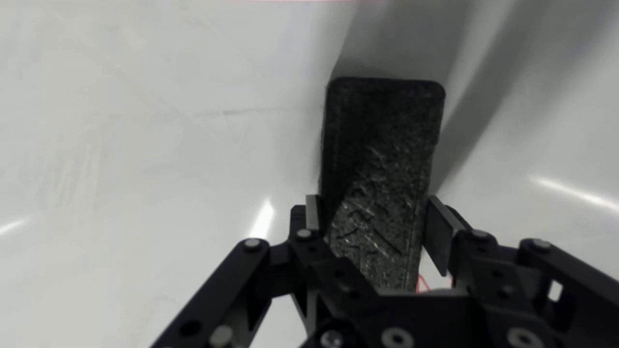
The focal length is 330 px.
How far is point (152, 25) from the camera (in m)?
0.159
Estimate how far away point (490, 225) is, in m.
0.185
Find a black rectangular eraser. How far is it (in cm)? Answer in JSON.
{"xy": [377, 174], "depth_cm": 14.8}
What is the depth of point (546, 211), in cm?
18.2
